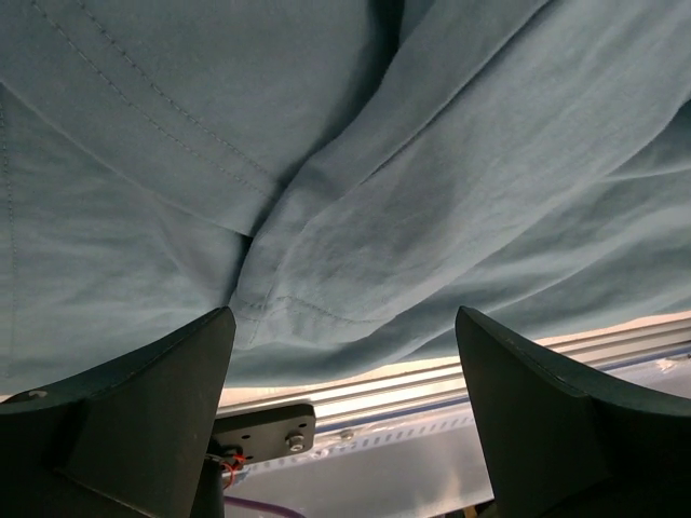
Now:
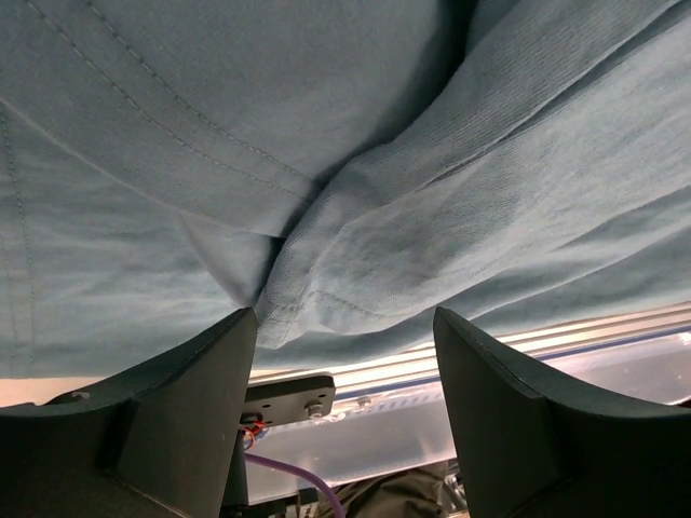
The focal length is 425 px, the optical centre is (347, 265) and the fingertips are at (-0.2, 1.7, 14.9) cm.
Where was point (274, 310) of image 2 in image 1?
[243, 307]
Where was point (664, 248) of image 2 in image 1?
[618, 263]
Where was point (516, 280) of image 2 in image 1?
[482, 293]
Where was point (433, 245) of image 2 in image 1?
[389, 239]
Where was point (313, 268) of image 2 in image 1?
[281, 267]
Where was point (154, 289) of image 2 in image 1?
[134, 297]
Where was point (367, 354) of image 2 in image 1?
[343, 370]
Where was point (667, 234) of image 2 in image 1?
[617, 246]
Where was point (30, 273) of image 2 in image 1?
[14, 279]
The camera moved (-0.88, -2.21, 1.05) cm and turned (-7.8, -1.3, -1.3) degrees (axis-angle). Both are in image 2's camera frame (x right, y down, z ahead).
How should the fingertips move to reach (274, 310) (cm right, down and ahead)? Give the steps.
Same point in image 1: (243, 307)
Lens distortion: small
Without the rotation = (243, 307) rotated by (7.8, 1.3, 1.3) degrees = (253, 247)
Shift in y = 247 - 310 = -63 px
Pixels from centre = 247 - 265 = -18 px
Depth = (focal length * move down - pixels from centre * move ahead) / shift = (425 * (-2.21) - (-18) * 1.05) / (-63) = (-939.25 - (-18.9)) / (-63) = -920.35 / (-63) = 14.6 cm
Right of the camera = (x - centre x) * depth / focal length = (274 - 347) * 14.6 / 425 = -2.5 cm
Down from the camera = (y - centre y) * depth / focal length = (310 - 265) * 14.6 / 425 = 1.5 cm
From the fingertips = (right, down, depth) - fingertips = (-2.5, 1.5, 14.6) - (-0.2, 1.7, 14.9) = (-2.3, -0.2, -0.3) cm
Is that point where the fingertips would close? maybe
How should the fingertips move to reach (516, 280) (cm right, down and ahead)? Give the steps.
Same point in image 1: (482, 293)
Lens distortion: small
Without the rotation = (482, 293) rotated by (7.8, 1.3, 1.3) degrees = (493, 238)
Shift in y = 238 - 280 = -42 px
Pixels from centre = 238 - 265 = -27 px
Depth = (focal length * move down - pixels from centre * move ahead) / shift = (425 * (-2.21) - (-27) * 1.05) / (-42) = (-939.25 - (-28.35)) / (-42) = -910.9 / (-42) = 21.7 cm
Right of the camera = (x - centre x) * depth / focal length = (516 - 347) * 21.7 / 425 = 8.6 cm
Down from the camera = (y - centre y) * depth / focal length = (280 - 265) * 21.7 / 425 = 0.8 cm
From the fingertips = (right, down, depth) - fingertips = (8.6, 0.8, 21.7) - (-0.2, 1.7, 14.9) = (8.8, -0.9, 6.8) cm
Is that point where the fingertips would close? no
